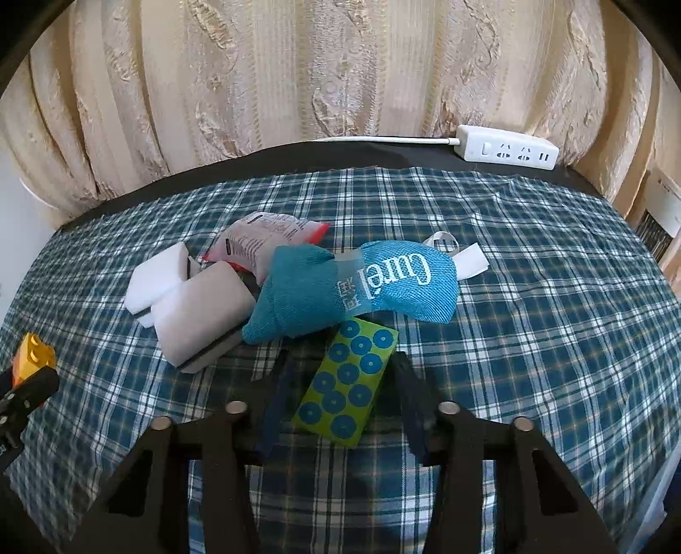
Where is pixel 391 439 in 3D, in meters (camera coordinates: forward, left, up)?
(0.103, -0.023, -0.068)

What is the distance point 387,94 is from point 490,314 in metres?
0.285

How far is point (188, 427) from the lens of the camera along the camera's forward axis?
2.62 inches

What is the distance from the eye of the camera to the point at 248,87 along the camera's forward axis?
0.241m

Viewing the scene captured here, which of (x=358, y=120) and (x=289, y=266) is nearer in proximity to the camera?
(x=289, y=266)

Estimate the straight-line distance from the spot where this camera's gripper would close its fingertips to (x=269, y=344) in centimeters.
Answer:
4.3

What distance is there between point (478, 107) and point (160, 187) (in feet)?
1.556

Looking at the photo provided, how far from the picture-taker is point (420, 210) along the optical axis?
0.212 meters

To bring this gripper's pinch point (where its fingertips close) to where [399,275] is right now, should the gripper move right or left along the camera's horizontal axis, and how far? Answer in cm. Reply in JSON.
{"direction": "right", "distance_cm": 2.4}

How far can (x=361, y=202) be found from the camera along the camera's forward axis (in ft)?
0.734

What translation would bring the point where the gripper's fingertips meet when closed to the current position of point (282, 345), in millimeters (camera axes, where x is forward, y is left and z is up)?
(11, 33, 6)

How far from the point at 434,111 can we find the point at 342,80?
126 millimetres

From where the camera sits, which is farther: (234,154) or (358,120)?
(234,154)

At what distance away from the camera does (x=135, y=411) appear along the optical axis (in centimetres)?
11.2

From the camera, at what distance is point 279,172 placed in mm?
279

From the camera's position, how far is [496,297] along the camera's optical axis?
0.148m

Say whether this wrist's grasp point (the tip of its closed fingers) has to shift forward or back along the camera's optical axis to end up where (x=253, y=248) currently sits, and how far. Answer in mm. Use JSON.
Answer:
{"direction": "forward", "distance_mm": 28}

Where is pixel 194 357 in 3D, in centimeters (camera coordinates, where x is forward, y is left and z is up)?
(12.1, 7.8, -3.6)

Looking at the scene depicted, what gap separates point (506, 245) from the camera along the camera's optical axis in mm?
177

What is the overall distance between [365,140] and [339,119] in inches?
1.77

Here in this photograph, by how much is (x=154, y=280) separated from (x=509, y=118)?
1.468ft

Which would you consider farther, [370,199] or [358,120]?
[358,120]

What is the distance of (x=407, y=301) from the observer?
0.115m

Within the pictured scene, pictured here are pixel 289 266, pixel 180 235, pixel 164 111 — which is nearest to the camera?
pixel 289 266

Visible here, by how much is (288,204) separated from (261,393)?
188mm

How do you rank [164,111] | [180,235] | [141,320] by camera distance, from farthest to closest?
1. [164,111]
2. [180,235]
3. [141,320]

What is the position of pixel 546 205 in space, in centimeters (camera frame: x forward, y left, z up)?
(21.7, -23.1, 9.4)
